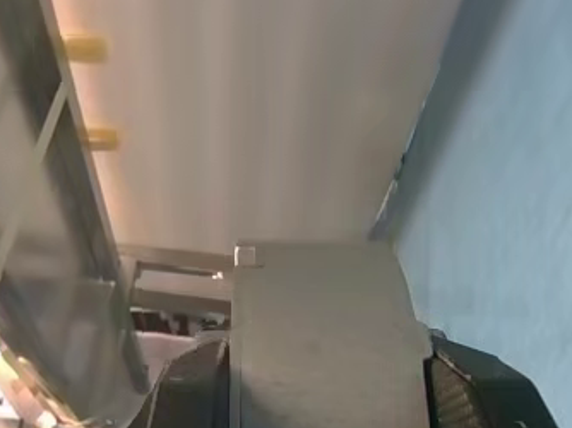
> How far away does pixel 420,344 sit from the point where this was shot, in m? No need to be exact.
Close to 0.09 m.
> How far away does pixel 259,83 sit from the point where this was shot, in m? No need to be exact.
Close to 0.82 m.
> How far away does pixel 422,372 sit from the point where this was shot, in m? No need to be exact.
Close to 0.08 m.
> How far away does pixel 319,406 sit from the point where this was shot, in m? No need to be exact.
Close to 0.08 m.
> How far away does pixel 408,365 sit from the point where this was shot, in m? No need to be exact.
Close to 0.08 m.
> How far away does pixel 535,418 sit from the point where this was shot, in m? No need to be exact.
Close to 0.07 m.
